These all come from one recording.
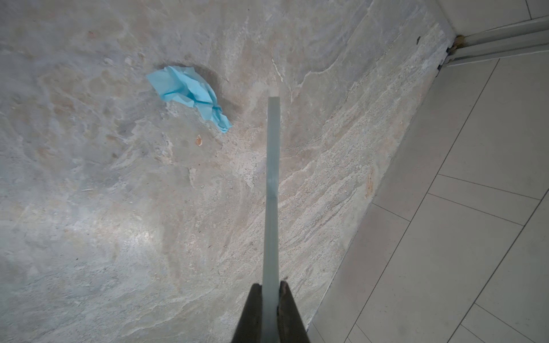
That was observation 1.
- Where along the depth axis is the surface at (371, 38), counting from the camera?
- 27.6 centimeters.
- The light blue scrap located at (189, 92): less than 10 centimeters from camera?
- Nope.
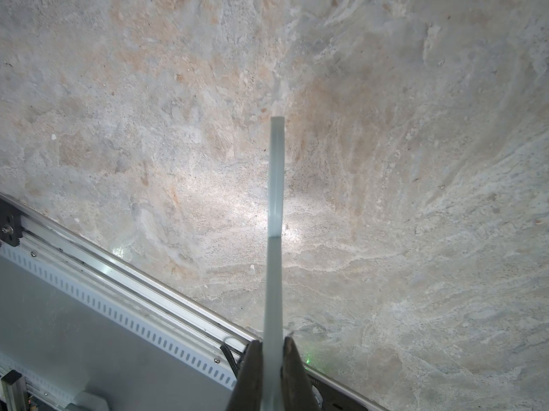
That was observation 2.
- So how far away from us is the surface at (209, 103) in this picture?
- 24.3 centimeters.
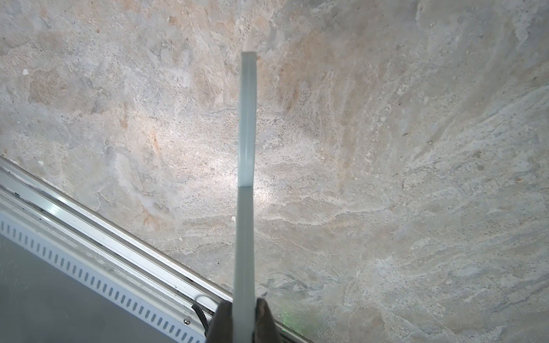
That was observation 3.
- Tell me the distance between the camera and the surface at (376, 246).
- 31.1 centimeters.
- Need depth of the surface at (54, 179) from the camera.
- 31.7 centimeters.
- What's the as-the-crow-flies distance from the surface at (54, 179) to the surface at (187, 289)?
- 23.8 centimeters.
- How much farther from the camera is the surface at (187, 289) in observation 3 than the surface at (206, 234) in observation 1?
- 8.3 centimeters.
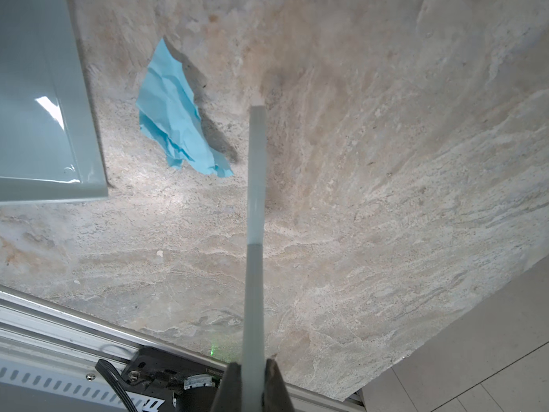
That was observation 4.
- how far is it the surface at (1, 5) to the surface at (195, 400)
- 35.4 centimeters.
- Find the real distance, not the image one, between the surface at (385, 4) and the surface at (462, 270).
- 28.4 centimeters.
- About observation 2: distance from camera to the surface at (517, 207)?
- 21.3 centimeters.
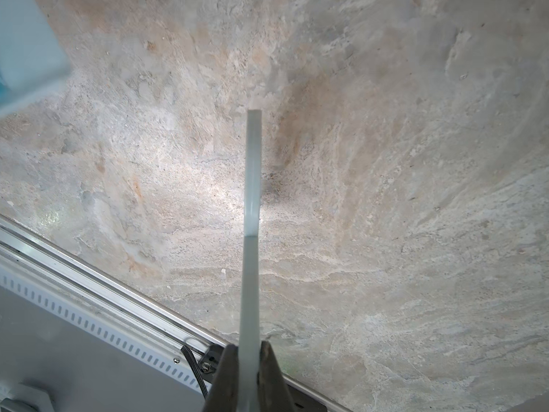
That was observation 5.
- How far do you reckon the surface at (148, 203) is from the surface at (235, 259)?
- 11.2 centimeters.
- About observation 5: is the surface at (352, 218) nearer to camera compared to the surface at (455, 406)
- Yep.
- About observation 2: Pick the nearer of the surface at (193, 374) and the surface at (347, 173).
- The surface at (347, 173).
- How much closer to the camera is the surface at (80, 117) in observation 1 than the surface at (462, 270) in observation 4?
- 14.9 centimeters.
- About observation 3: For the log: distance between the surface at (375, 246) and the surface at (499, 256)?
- 11.6 centimeters.
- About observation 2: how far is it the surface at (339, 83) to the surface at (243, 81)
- 9.0 centimeters.
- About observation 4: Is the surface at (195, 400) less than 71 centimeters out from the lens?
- Yep.
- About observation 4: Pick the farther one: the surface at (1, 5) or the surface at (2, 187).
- The surface at (2, 187).
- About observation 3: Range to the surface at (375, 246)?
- 31.1 centimeters.
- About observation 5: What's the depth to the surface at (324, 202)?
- 23.7 centimeters.
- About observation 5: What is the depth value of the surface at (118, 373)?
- 36.9 centimeters.
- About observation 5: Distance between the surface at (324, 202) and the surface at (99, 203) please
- 24.5 centimeters.
